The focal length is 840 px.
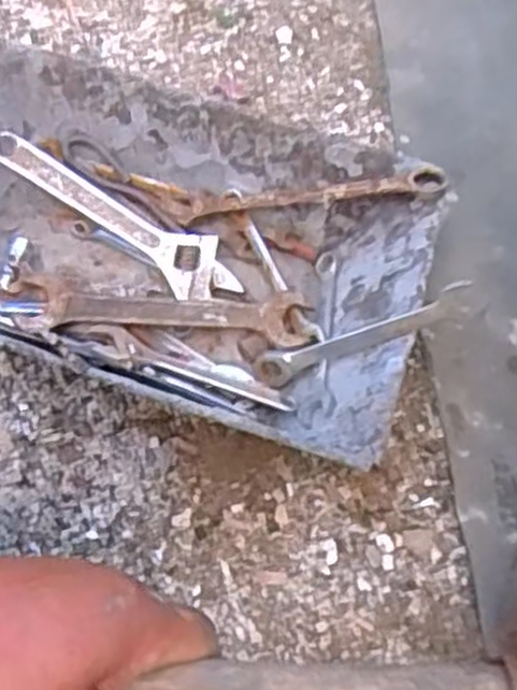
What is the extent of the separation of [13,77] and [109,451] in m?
0.39

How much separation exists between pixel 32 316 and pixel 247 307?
198 mm

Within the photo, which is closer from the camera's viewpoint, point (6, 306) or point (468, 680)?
point (468, 680)

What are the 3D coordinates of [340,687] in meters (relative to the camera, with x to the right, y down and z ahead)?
(0.030, 0.132, 0.334)

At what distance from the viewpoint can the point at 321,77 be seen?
3.143ft

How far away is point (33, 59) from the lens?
0.80 meters

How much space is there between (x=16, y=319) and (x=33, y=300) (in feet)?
0.08

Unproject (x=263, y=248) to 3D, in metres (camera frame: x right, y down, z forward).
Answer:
(0.004, -0.093, 0.811)

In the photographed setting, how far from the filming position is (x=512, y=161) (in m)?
0.92

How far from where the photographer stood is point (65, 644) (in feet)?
1.00

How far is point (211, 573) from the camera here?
710 millimetres

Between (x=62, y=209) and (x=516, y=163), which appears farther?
(x=516, y=163)

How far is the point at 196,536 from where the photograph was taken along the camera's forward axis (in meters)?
0.72

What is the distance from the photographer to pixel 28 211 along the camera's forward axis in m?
0.83

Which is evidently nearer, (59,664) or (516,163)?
(59,664)

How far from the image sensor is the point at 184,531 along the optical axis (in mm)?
720

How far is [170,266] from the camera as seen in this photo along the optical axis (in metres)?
0.79

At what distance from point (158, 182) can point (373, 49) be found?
1.067 ft

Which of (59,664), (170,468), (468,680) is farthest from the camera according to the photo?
(170,468)

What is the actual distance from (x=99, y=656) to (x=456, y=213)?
677 mm

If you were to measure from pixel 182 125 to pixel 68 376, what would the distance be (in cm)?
26.8

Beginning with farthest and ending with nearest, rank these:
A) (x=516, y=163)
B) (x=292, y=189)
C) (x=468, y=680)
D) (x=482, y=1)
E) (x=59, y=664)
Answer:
(x=482, y=1) > (x=516, y=163) > (x=292, y=189) > (x=468, y=680) > (x=59, y=664)

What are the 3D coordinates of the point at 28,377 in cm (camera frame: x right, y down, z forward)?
(-21.5, 3.1, 76.3)
